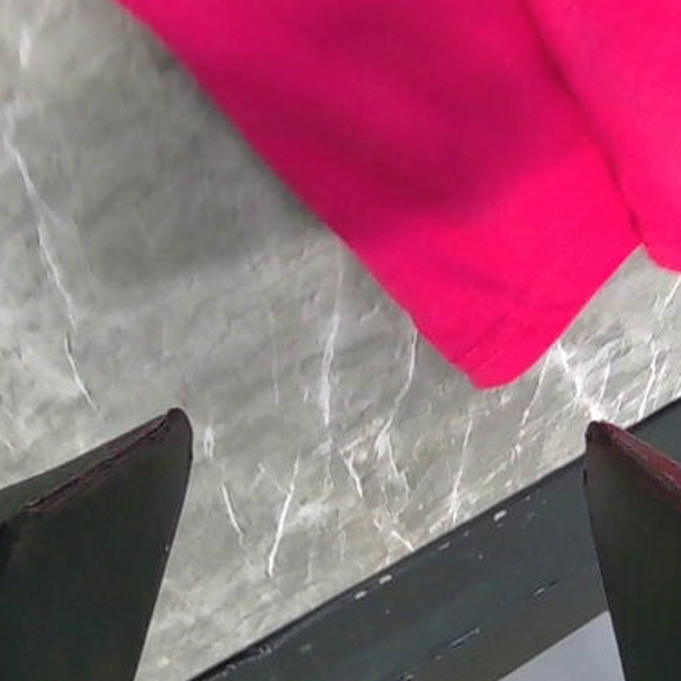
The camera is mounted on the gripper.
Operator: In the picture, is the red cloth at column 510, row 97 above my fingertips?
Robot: yes
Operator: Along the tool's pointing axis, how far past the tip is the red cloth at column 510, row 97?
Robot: 92 millimetres
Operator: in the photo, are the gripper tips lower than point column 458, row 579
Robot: no
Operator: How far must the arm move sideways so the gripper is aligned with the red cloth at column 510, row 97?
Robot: 31 millimetres right
